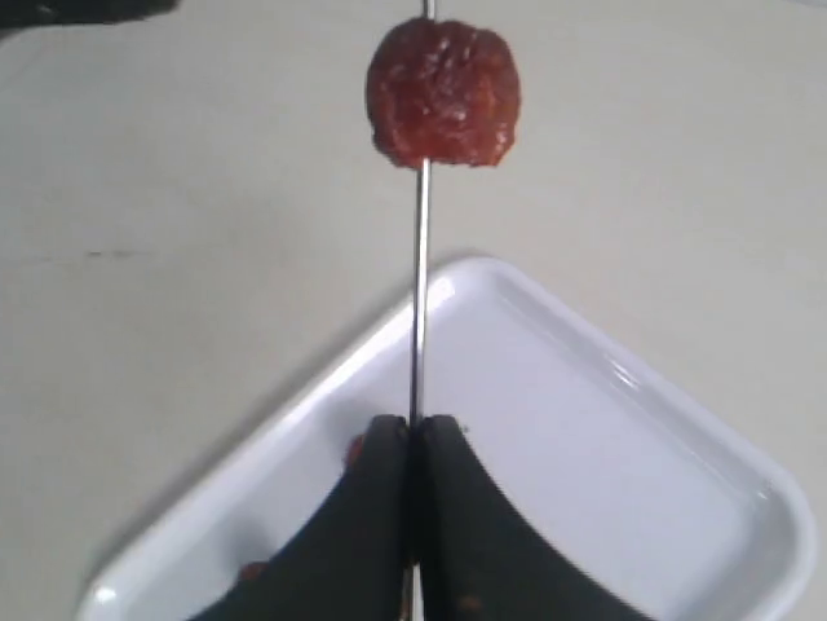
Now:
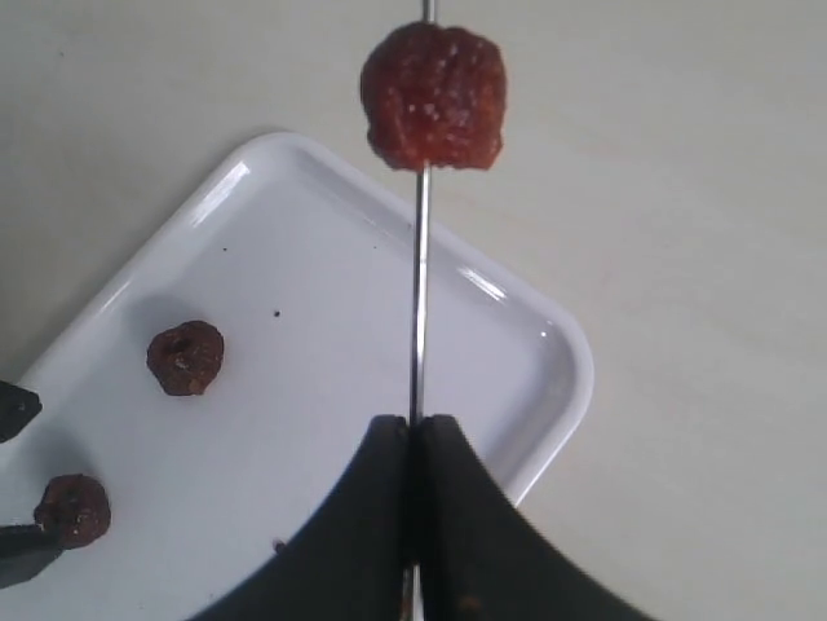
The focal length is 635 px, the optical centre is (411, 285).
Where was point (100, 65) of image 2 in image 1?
[318, 183]
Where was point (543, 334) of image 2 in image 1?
[761, 495]
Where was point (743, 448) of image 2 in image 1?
out of view
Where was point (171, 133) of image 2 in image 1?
[377, 248]
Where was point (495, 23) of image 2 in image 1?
[700, 169]
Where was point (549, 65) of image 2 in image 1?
[760, 213]
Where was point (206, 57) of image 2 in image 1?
[412, 182]
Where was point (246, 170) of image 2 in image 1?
[446, 289]
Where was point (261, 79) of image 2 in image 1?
[462, 205]
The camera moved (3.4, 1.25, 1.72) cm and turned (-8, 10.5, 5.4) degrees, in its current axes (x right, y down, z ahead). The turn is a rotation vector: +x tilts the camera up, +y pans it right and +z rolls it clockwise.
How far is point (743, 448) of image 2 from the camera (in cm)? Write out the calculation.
Same point in image 1: out of view, so can't triangulate
Estimated depth ≈ 20.7 cm
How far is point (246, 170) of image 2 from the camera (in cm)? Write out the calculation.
Same point in image 1: (446, 289)
Lens distortion: small
Corrected for the turn = (446, 289) rotated by (8, -10.5, -5.4) degrees = (325, 202)
Shift in x = 325 − 246 = 79 px
Pixels from centre = 325 − 411 = -86 px
Depth = (focal length × move right − pixels from centre × move ahead) / shift = (635 × 3.4 − (-86) × 1.72) / 79 = (2159 − (-147.92)) / 79 = 2306.92 / 79 = 29.2 cm
